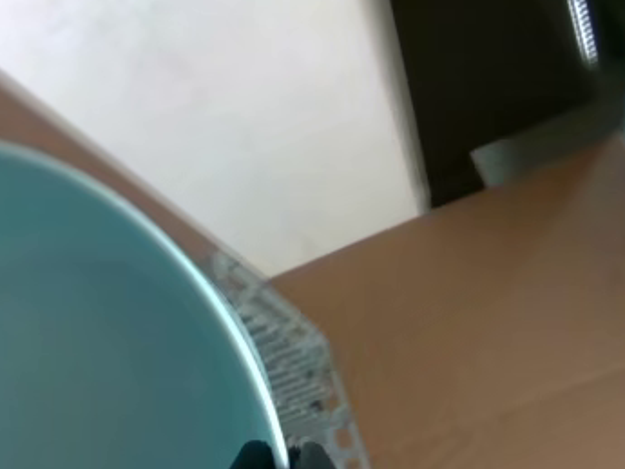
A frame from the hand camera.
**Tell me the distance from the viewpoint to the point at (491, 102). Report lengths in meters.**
0.949m.

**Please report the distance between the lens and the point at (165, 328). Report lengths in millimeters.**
123mm.

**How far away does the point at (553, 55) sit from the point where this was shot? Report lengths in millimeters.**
903mm.

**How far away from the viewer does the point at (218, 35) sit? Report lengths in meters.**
0.610m.

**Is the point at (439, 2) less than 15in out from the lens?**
No.

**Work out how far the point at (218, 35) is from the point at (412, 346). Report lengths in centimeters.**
75.2cm.

